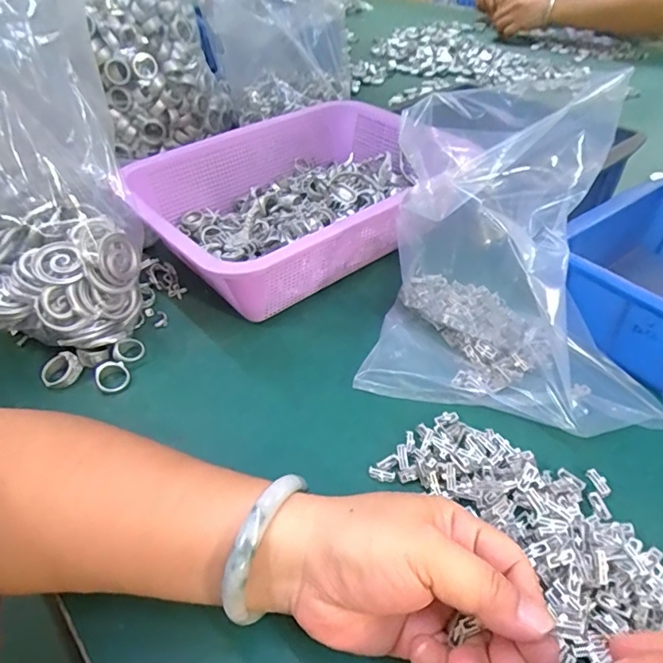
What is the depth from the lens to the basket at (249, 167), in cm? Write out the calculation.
Opposite edges: (131, 206), (399, 120)
Real size across the line of sight ≈ 27.5 cm
Size in pixels = √((399 - 131)² + (206 - 120)²) = 281 px
Focal length ≈ 510 px
Distance from the camera = focal length × real size / size in pixels = 510 × 27.5 / 281 = 49.9 cm
